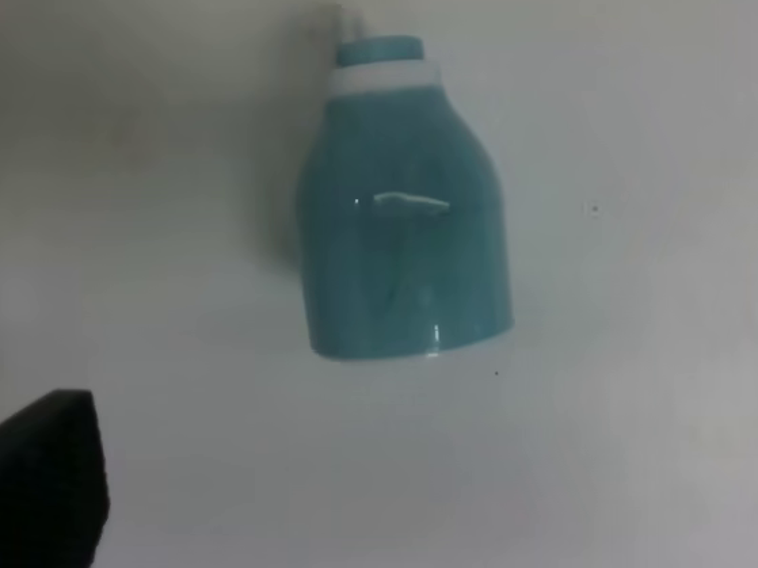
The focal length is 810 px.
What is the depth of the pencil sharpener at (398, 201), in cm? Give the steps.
Real size ≈ 8.7 cm
Opposite edges: (386, 35), (411, 355)
Size in the image = √((411 - 386)² + (355 - 35)²) = 321 px
Depth = focal length · real size / size in the image = 810 · 8.7 / 321 = 22.0 cm
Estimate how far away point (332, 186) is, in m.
0.215
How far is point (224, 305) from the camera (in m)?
0.300
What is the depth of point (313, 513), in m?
0.306
